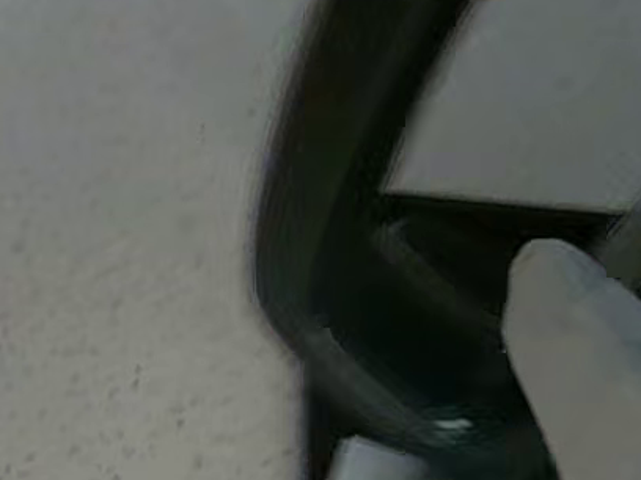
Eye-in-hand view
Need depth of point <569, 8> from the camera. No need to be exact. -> I'd say 43 centimetres.
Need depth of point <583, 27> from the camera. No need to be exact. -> I'd say 42 centimetres.
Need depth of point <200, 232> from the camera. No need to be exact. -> I'd say 33 centimetres.
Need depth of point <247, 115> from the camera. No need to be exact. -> I'd say 36 centimetres.
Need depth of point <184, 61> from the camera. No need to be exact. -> I'd say 37 centimetres.
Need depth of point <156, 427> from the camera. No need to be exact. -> I'd say 29 centimetres.
